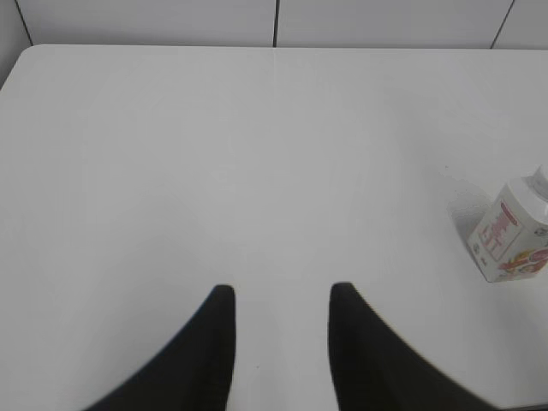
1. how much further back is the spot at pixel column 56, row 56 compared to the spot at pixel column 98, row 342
approx. 11.8 in
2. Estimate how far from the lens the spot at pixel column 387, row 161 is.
approx. 20.9 in
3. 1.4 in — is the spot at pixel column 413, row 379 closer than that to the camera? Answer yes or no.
no
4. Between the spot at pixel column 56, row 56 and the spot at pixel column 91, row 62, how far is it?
approx. 2.4 in
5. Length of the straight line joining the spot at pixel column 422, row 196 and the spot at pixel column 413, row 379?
approx. 17.5 in
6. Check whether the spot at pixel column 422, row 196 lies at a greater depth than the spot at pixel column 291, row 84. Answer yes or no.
no
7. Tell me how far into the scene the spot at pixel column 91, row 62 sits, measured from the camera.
approx. 25.9 in
